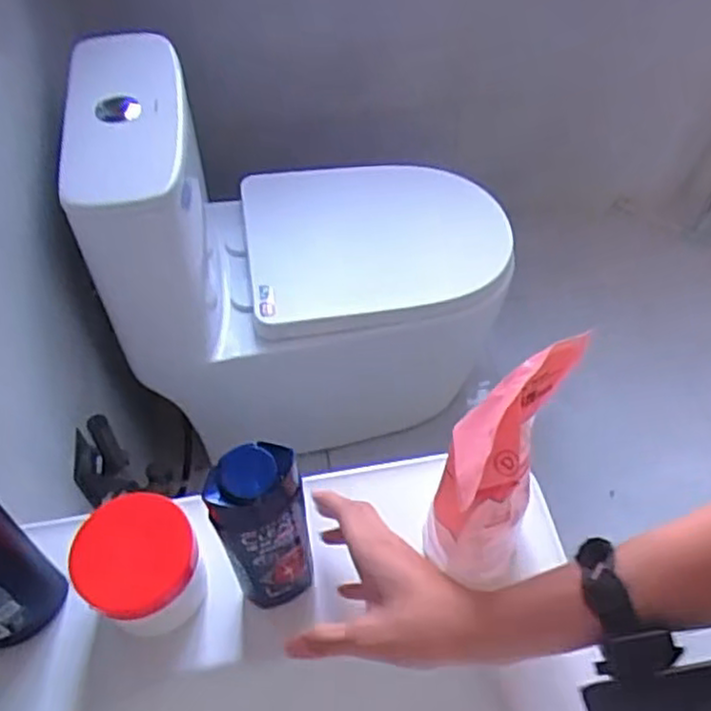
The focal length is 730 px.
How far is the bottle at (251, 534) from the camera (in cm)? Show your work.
Endpoints: (240, 444), (285, 602)
Actual span ≈ 10.4 cm
Apparent span = √((285 − 240)² + (602 − 444)²) = 164 px
Distance = focal length × actual span / apparent span = 730 × 10.4 / 164 = 46.3 cm
